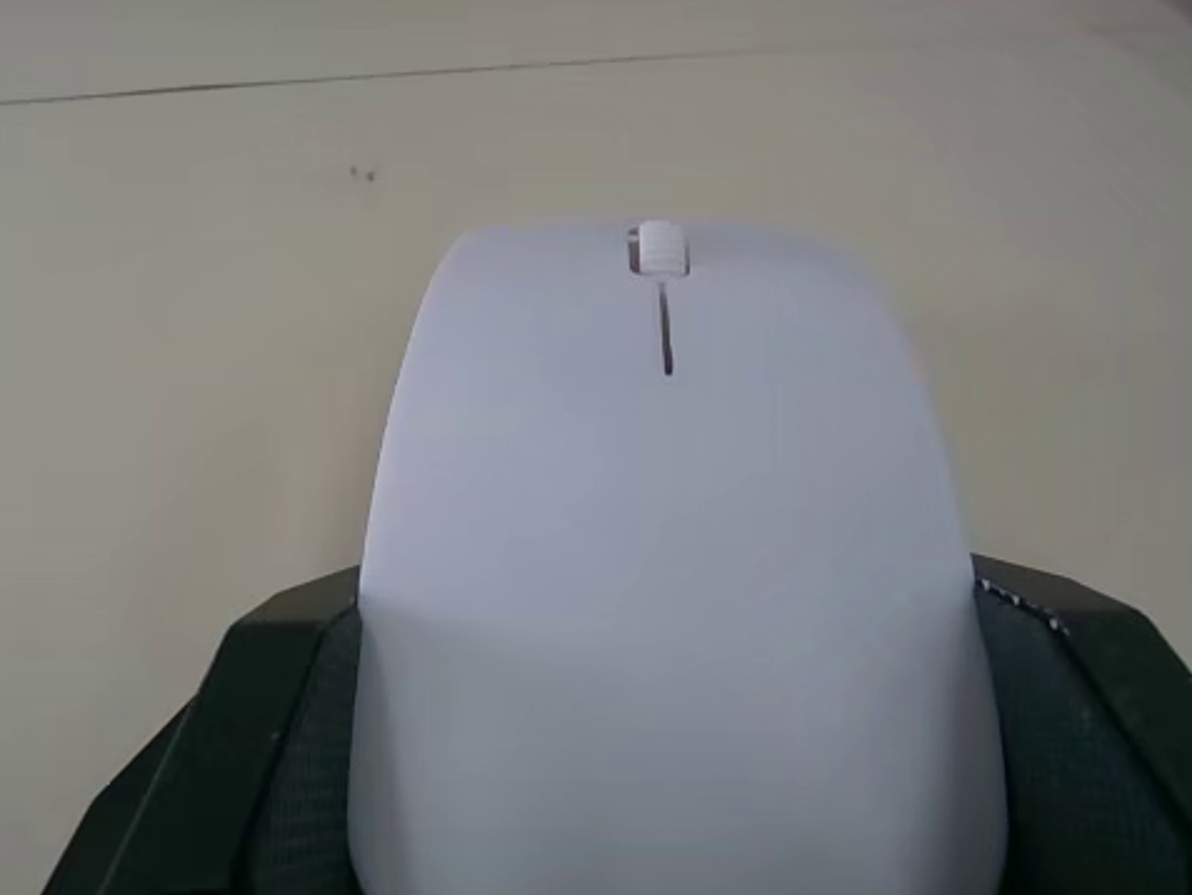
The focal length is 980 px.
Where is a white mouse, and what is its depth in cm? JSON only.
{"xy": [675, 756], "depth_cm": 7.7}
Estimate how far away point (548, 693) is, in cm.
7.9
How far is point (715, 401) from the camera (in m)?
0.10
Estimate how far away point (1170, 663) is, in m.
0.07
